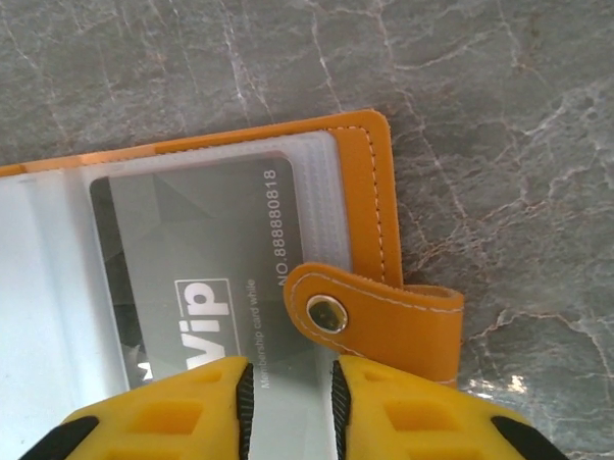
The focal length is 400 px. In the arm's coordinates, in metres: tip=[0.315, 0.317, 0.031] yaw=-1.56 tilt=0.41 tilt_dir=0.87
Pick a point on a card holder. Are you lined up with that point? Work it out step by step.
Card holder: pixel (55, 302)
Going straight down, the gripper lands at: (298, 364)
Gap right in the picture ≈ -0.074 m
Gap up in the picture ≈ 0.007 m
Picture right, in the arm's axes = (cos(yaw), sin(yaw)) = (cos(-1.56), sin(-1.56)) = (0.011, -1.000)
Picture up, in the arm's axes = (-sin(yaw), cos(yaw)) = (1.000, 0.011)
Move = gap right * picture right + gap up * picture up = -0.074 * (0.011, -1.000) + 0.007 * (1.000, 0.011) = (0.006, 0.074) m
Target = tip + move = (0.315, 0.317) + (0.006, 0.074) = (0.321, 0.391) m
Length of the move = sqrt(0.006^2 + 0.074^2) = 0.074 m
Lined up (within 0.02 m)? 0.074 >= 0.02, so no
